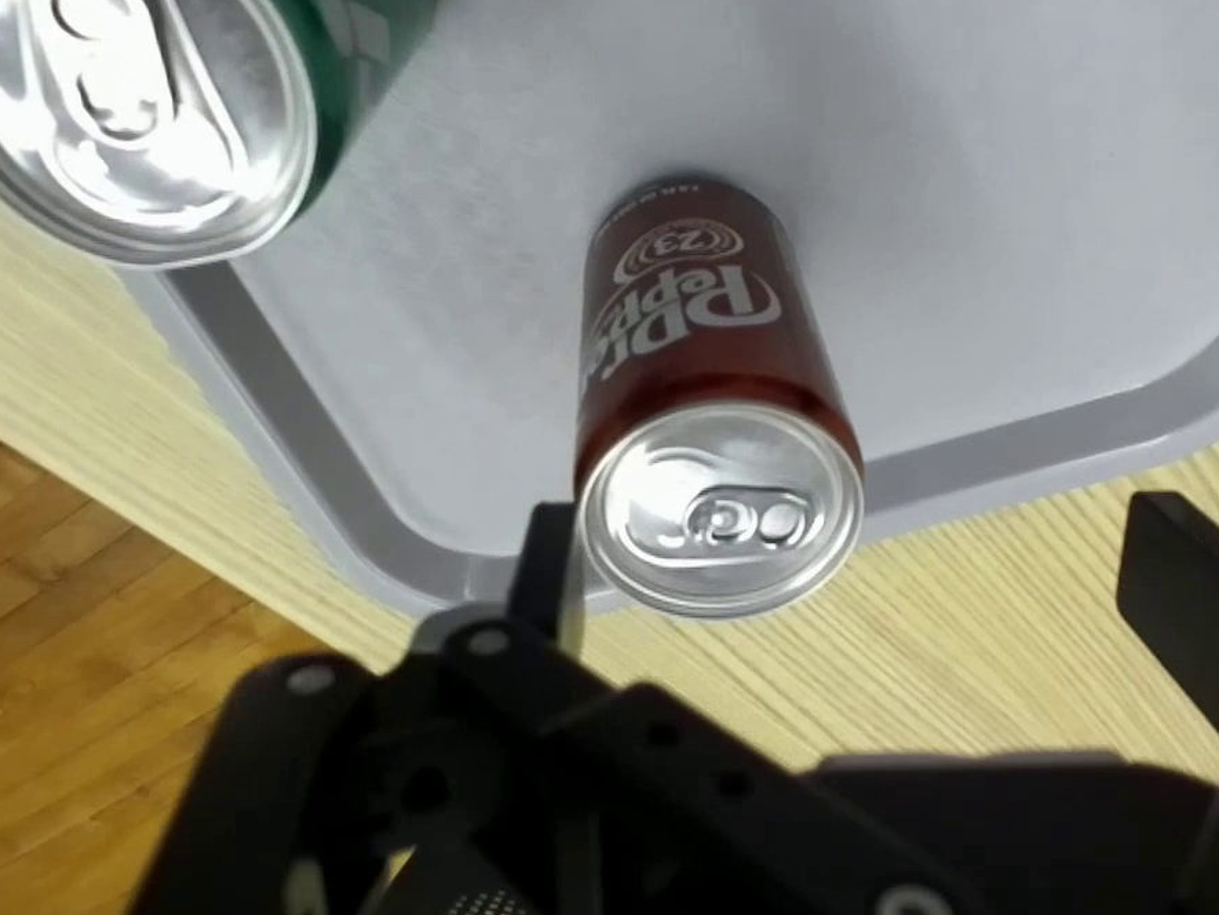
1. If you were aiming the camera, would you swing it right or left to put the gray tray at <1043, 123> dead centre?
right
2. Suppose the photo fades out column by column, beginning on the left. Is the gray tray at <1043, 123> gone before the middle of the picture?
no
